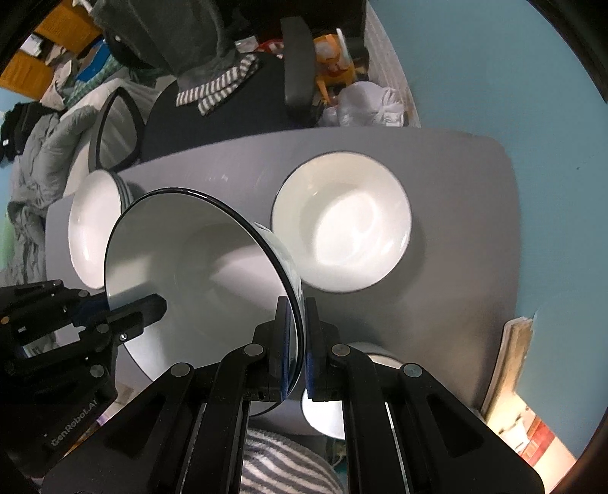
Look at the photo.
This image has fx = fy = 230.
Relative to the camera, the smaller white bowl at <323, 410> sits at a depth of 188 mm.
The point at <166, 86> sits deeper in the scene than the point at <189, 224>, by 895 mm.
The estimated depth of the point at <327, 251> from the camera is 229 mm.
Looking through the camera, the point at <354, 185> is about 210 mm away.
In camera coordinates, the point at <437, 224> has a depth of 213 mm.
